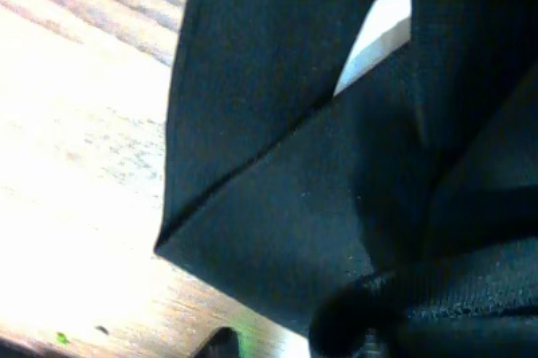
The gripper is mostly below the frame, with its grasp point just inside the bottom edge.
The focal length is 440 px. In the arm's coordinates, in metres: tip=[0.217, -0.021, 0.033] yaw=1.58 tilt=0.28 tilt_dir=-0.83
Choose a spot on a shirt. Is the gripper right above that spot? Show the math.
Shirt: at (476, 154)
Spot straight below the gripper: (334, 215)
Error right in the image ≈ 0.035 m
Error up in the image ≈ 0.027 m
Image right, in the arm's axes = (cos(yaw), sin(yaw)) = (cos(1.58), sin(1.58)) = (-0.009, 1.000)
Image up, in the arm's axes = (-sin(yaw), cos(yaw)) = (-1.000, -0.009)
Move = error right × image right + error up × image up = 0.035 × (-0.009, 1.000) + 0.027 × (-1.000, -0.009) = (-0.027, 0.035) m
Goal = tip + move = (0.217, -0.021) + (-0.027, 0.035) = (0.190, 0.014) m
Distance to move = √((-0.027)² + 0.035²) = 0.044 m
Lined up (within 0.02 m)? 0.044 ≥ 0.02, so no
